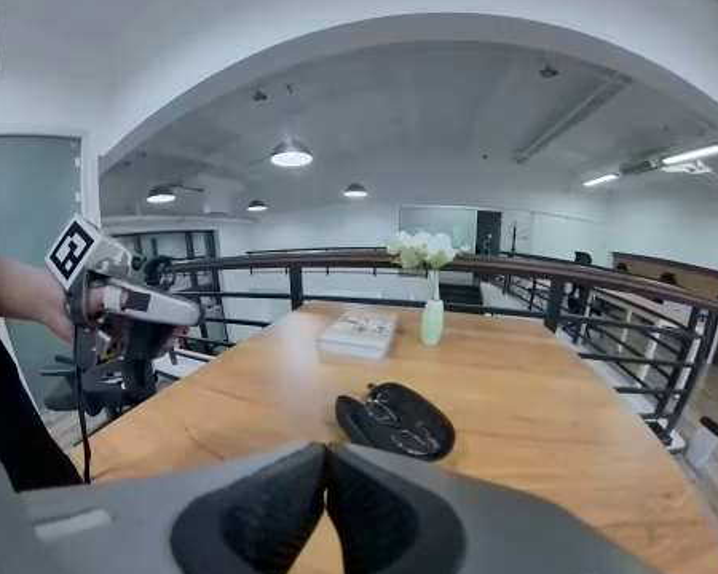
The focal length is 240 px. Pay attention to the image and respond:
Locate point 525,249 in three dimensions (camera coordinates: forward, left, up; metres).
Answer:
(5.582, -4.166, 1.031)

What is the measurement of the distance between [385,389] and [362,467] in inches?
13.24

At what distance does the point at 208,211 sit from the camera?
16.778 ft

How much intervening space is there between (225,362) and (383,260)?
80.7cm

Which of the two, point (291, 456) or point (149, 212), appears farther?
point (149, 212)

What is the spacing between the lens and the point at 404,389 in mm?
375

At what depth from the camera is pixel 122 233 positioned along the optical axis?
3.772 meters

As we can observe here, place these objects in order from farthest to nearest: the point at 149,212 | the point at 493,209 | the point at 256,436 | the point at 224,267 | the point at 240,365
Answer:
the point at 493,209 > the point at 149,212 > the point at 224,267 > the point at 240,365 > the point at 256,436

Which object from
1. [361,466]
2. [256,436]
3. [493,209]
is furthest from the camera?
[493,209]

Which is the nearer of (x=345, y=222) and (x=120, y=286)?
(x=120, y=286)

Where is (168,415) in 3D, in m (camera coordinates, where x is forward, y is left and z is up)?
(0.305, 0.335, -0.219)

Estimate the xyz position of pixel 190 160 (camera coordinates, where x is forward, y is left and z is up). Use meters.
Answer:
(4.190, 3.439, 2.845)

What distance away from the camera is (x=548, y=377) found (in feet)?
1.591

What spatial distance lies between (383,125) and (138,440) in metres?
5.180

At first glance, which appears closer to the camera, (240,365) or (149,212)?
(240,365)

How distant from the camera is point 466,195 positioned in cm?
561.5

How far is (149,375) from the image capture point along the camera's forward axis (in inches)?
38.08

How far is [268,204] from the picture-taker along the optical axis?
609.8 centimetres

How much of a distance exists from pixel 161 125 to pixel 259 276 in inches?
204.64

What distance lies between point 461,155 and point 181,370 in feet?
21.521

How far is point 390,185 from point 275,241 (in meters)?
3.395

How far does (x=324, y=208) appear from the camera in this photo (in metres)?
6.189

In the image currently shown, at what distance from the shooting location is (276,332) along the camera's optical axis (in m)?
0.719
